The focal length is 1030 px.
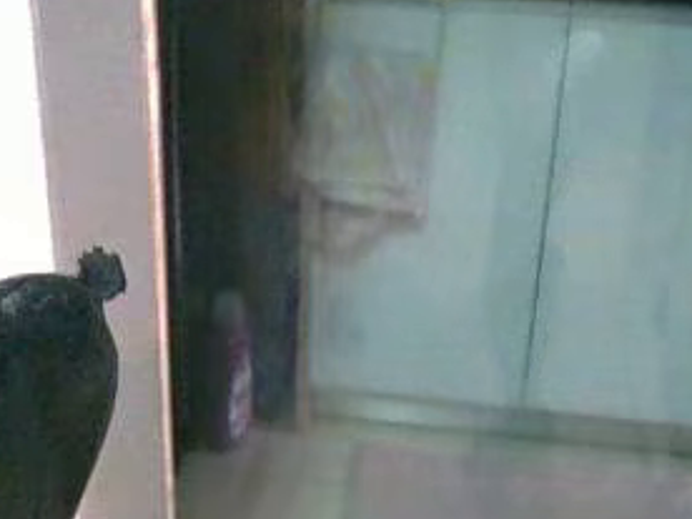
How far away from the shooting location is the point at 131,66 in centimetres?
63.4

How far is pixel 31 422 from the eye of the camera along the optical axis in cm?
7.7

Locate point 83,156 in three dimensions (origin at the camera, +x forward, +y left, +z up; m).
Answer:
(0.533, 0.136, 0.053)

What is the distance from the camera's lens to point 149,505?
769 mm

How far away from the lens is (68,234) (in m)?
0.517

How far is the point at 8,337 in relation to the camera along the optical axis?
8.0 cm

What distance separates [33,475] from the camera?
77 millimetres

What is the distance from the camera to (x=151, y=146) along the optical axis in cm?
71.2

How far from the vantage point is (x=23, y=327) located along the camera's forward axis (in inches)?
3.22

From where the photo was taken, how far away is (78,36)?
0.513 m
